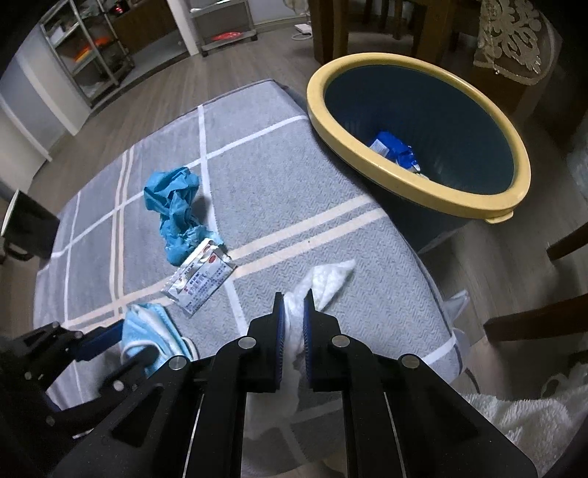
1. Tell me if pixel (x=280, y=397) is nearer to the camera than 0.073 m.
Nope.
2. Tell me if pixel (x=241, y=334) is nearer to the camera than 0.3 m.
Yep.
3. Tell me if pixel (x=172, y=154) is nearer to the camera than 0.45 m.
Yep.
4. Tell me if pixel (x=144, y=78) is nearer to the camera than 0.4 m.
Nope.
5. Tell me if pixel (x=272, y=73) is nearer to the camera than 0.3 m.
Nope.
6. Tell me if pixel (x=310, y=107) is nearer to the camera than 0.085 m.
Nope.
7. Depth reading at pixel (x=476, y=162) (metres)? Number only.
0.232
8. Distance between pixel (x=280, y=397) and pixel (x=272, y=73) please
(in metres) Number only.
0.933
